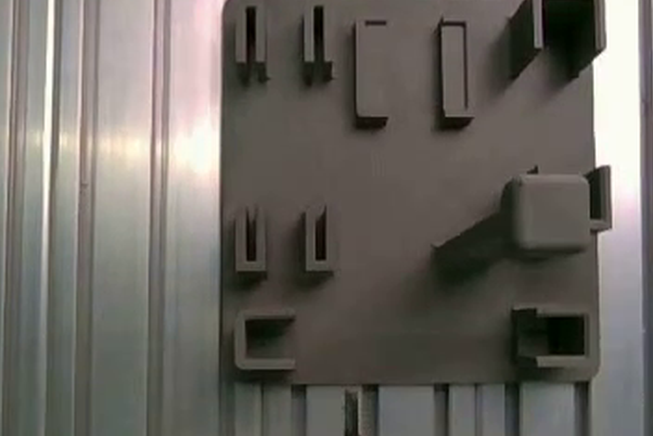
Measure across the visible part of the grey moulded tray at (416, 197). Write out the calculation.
Actual size: about 20.4 cm
Opposite edges: (223, 185), (609, 185)
Apparent size = 609 - 223 = 386 px
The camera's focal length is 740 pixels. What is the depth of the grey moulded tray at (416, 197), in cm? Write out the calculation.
Depth = focal length * actual size / apparent size = 740 * 20.4 / 386 = 39.1 cm
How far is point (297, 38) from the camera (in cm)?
40.8
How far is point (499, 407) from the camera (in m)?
0.409
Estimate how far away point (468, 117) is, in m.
0.399
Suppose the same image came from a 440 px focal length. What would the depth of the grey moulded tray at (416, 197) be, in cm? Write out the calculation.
Depth = focal length * actual size / apparent size = 440 * 20.4 / 386 = 23.3 cm
